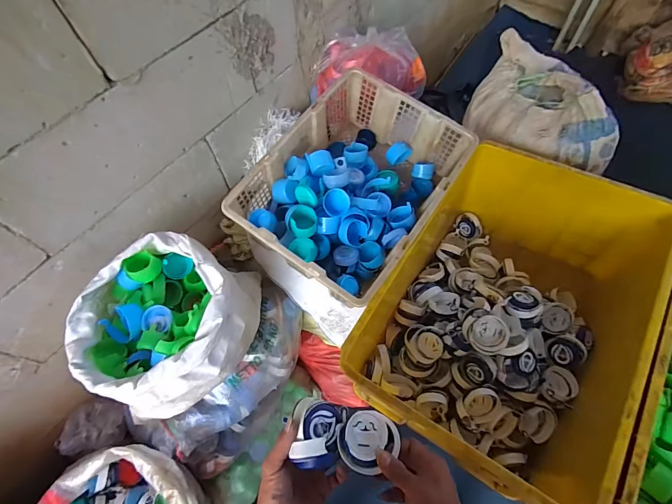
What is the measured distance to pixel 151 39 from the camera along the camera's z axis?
2.075 ft

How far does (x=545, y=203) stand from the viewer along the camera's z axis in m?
0.891

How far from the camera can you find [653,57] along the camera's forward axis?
1.883m

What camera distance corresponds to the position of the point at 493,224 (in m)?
1.046

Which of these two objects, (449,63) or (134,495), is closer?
(134,495)

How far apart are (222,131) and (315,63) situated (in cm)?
38.2

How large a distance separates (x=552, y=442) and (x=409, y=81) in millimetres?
966

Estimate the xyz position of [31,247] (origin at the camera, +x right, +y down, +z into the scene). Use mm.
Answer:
(-567, -8, 653)

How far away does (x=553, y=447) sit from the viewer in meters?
0.682

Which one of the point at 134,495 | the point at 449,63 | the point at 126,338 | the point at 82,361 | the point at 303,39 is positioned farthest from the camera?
the point at 449,63

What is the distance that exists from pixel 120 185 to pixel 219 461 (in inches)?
28.54

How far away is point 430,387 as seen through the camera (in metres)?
0.725

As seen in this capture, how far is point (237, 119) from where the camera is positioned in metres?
0.914

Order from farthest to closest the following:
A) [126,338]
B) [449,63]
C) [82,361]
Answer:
[449,63]
[126,338]
[82,361]

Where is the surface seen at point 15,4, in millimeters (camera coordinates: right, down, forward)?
(-429, -330, 468)

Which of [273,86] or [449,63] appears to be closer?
[273,86]

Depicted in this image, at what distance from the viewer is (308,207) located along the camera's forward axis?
739mm

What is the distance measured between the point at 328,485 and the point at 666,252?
72.2cm

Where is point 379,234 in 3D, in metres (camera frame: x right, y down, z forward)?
(0.095, -0.039, 0.765)

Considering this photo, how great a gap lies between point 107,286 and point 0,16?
1.570 feet

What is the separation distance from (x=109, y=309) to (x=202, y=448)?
433mm

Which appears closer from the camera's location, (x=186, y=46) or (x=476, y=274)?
(x=186, y=46)

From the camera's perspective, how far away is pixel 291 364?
103.0 centimetres
